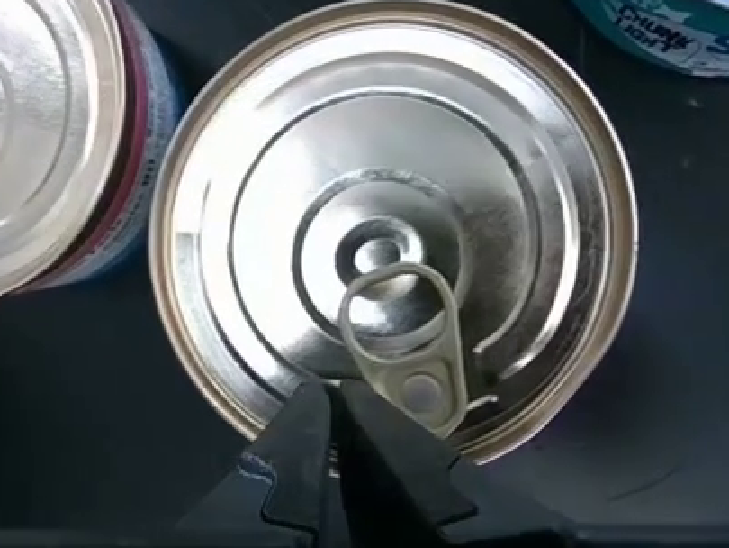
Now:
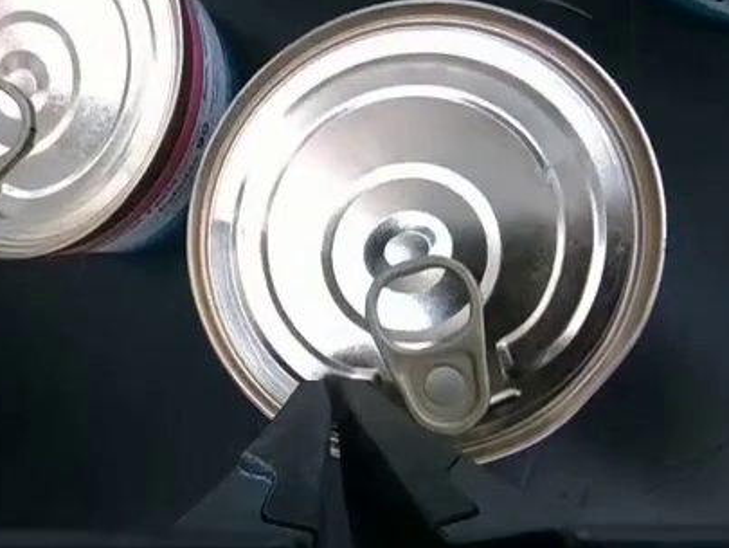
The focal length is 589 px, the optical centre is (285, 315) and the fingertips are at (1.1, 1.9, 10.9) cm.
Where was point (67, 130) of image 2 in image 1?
[4, 165]
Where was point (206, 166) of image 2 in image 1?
[164, 177]
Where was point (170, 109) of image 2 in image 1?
[113, 140]
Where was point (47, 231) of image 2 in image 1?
out of view
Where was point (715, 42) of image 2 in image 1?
[661, 88]
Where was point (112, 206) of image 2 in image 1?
[58, 246]
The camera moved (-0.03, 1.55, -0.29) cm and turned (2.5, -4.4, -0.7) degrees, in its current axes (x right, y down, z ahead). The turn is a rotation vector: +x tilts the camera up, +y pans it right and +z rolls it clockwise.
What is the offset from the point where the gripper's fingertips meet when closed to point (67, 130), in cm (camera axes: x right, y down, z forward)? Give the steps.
Same point in image 1: (4, 165)
Lens distortion: small
Corrected for the turn = (4, 165) rotated by (-2.5, 4.4, 0.7) degrees = (62, 193)
Disparity in y = 193 − 130 = 63 px
Pixels from centre = 193 − 315 = -122 px
Depth = (focal length × move down − pixels from centre × move ahead) / disparity = (589 × 1.55 − (-122) × (-0.29)) / 63 = (912.95 − 35.38) / 63 = 877.57 / 63 = 13.9 cm
Right of the camera = (x − centre x) × depth / focal length = (67 − 285) × 13.9 / 589 = -5.1 cm
Down from the camera = (y − centre y) × depth / focal length = (130 − 315) × 13.9 / 589 = -4.4 cm
From the fingertips = (right, down, depth) − fingertips = (-5.1, -4.4, 13.9) − (1.1, 1.9, 10.9) = (-6.2, -6.3, 3.0) cm
If I closed now, would that point be between the fingertips? no
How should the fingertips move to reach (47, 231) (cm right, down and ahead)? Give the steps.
Same point in image 1: out of view, so can't triangulate
Depth ≈ 13.5 cm
Right of the camera = (x − centre x) × depth / focal length = (47 − 285) × 13.5 / 589 = -5.5 cm
Down from the camera = (y − centre y) × depth / focal length = (231 − 315) × 13.5 / 589 = -1.9 cm
From the fingertips = (right, down, depth) − fingertips = (-5.5, -1.9, 13.5) − (1.1, 1.9, 10.9) = (-6.6, -3.8, 2.6) cm
If I closed now, would that point be between the fingertips? no
